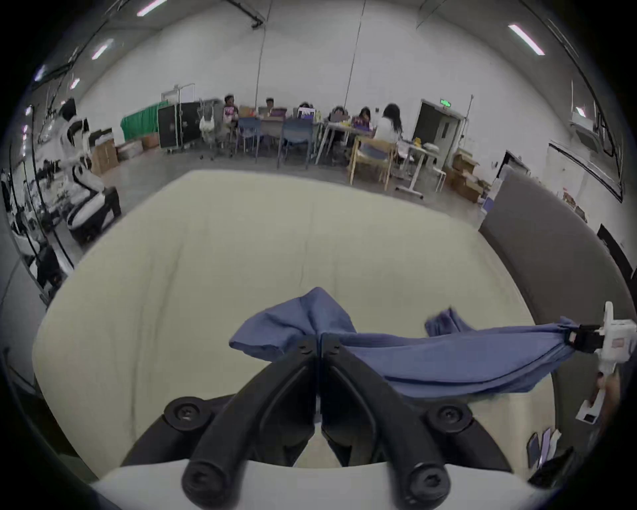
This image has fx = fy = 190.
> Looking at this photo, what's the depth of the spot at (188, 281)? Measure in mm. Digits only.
409
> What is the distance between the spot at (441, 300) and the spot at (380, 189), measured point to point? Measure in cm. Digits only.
247
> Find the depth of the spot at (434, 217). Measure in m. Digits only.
0.93
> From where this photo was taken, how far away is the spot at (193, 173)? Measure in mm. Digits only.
996
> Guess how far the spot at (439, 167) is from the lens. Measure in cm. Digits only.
505
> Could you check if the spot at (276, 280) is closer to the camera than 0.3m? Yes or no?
no
